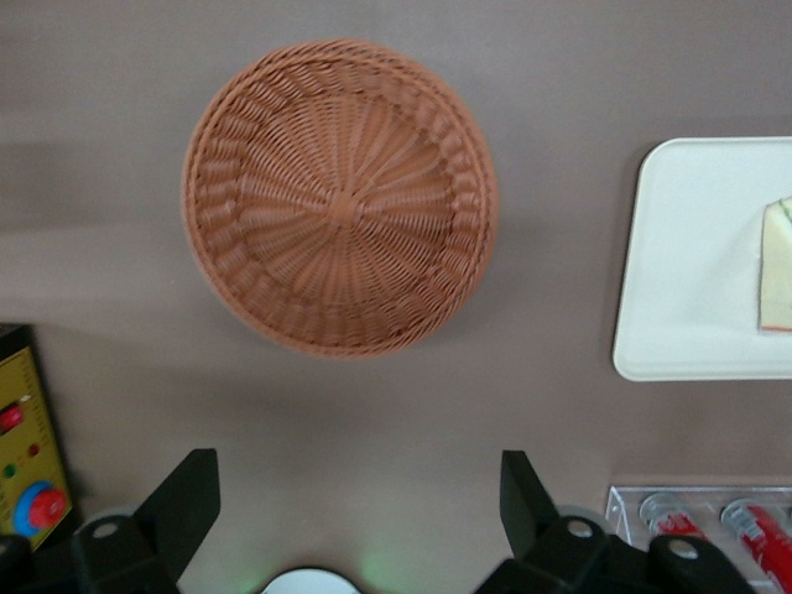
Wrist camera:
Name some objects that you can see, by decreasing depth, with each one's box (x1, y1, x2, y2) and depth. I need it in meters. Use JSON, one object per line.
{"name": "red soda can", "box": [639, 493, 708, 540], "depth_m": 0.593}
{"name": "red soda can", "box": [721, 499, 792, 594], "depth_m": 0.553}
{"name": "yellow control box", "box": [0, 324, 73, 548], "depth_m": 0.544}
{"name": "white rectangular tray", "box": [614, 137, 792, 381], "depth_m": 0.530}
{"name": "brown wicker basket", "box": [183, 40, 497, 358], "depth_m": 0.479}

